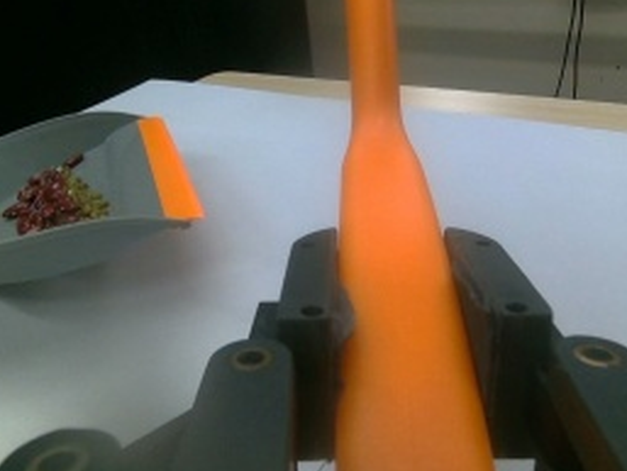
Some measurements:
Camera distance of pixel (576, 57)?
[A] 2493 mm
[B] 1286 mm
B
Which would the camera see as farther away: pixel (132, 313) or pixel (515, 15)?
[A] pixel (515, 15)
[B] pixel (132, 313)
A
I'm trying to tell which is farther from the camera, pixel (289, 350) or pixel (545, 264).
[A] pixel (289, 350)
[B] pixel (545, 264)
B
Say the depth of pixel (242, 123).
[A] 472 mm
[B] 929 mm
A
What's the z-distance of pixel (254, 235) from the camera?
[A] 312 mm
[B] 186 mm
A
